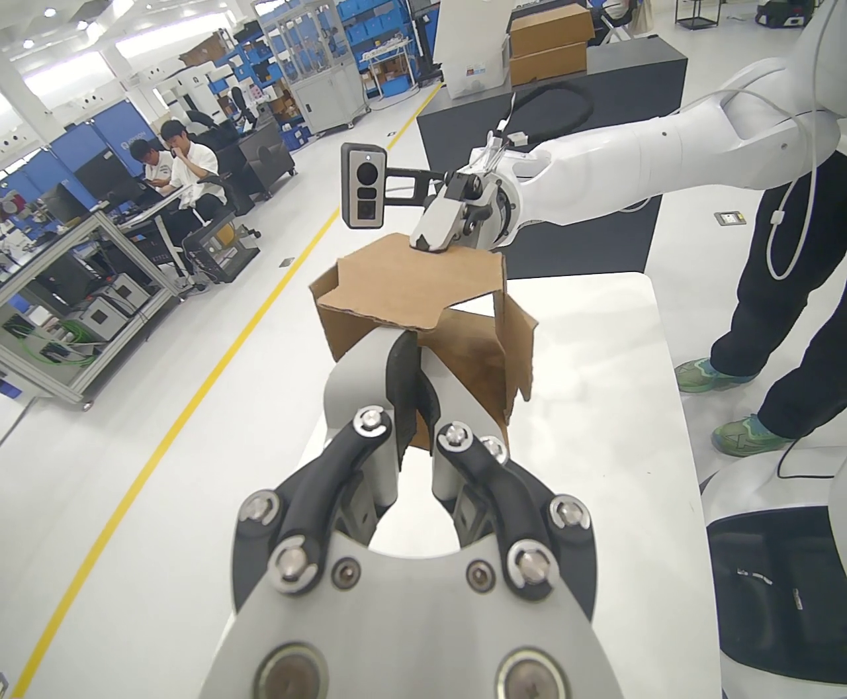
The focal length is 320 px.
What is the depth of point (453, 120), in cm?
96.5
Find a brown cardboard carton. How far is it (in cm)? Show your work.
Pixel: (566, 25)
Edges: (510, 38), (591, 19)
Size in pixels = sqrt((591 - 510)^2 + (38 - 19)^2) = 83 px
True size: about 21.0 cm
Depth = focal length * true size / size in pixels = 320 * 21.0 / 83 = 81.0 cm
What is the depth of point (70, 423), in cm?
214.3
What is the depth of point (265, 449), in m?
1.473
